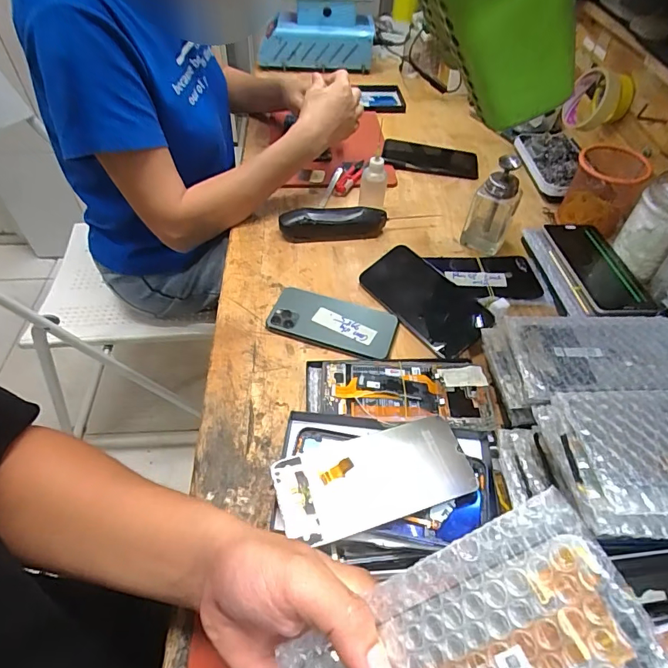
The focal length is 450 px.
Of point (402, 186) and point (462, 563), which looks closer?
point (462, 563)

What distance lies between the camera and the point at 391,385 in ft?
1.424

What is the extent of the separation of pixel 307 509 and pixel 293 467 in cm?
3.5

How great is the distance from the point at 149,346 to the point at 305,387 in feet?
2.984

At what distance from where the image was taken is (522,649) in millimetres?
191

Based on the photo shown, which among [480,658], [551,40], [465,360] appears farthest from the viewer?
[465,360]

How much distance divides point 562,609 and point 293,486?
0.680ft

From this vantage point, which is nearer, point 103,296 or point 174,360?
point 103,296

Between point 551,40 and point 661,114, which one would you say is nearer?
point 551,40

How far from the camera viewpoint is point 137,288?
0.778 m

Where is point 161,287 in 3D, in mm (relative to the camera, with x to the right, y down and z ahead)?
(-299, -81, 775)

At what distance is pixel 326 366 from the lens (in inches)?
17.89

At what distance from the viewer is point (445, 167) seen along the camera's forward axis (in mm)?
727

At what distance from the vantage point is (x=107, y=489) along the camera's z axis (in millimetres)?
311

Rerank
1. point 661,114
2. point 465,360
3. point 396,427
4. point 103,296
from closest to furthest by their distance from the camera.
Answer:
point 396,427 → point 465,360 → point 661,114 → point 103,296

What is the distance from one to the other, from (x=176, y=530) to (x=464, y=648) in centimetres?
17.4

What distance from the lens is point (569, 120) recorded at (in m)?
0.675

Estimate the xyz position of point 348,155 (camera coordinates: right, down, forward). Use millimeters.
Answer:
(25, -303, 753)

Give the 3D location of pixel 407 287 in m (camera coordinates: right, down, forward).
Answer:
(0.088, -0.056, 0.539)

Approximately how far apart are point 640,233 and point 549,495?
0.455m

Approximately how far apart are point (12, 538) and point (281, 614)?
205 mm

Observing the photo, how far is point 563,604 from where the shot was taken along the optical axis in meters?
0.190

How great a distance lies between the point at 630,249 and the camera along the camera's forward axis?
53.5 cm
